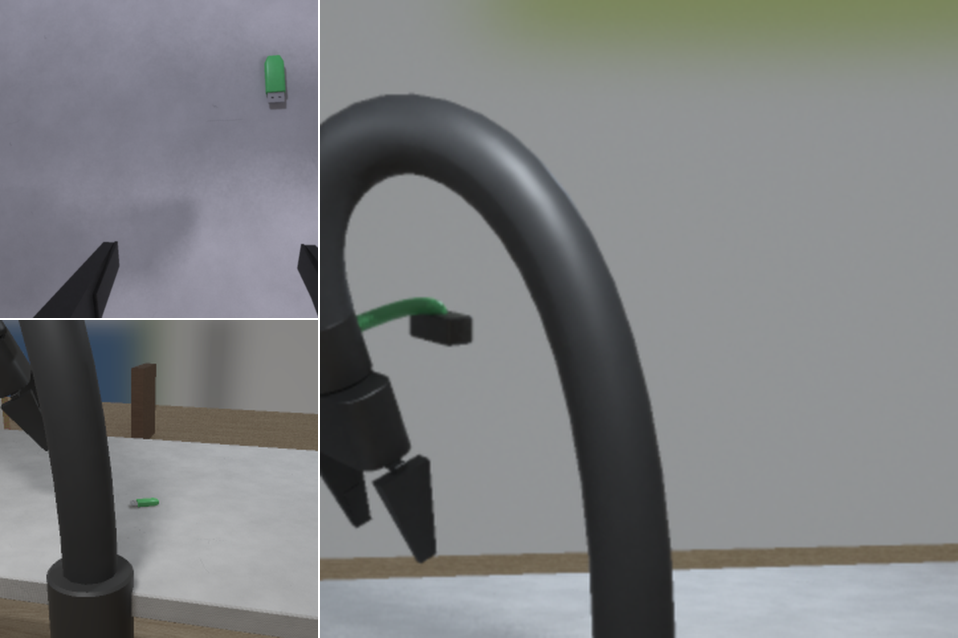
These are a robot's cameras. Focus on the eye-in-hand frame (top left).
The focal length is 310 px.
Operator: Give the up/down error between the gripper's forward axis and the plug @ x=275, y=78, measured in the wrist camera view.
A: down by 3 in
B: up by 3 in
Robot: B
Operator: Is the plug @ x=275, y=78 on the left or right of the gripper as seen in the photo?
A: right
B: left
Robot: A
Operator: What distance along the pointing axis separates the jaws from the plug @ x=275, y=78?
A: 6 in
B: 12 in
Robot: A
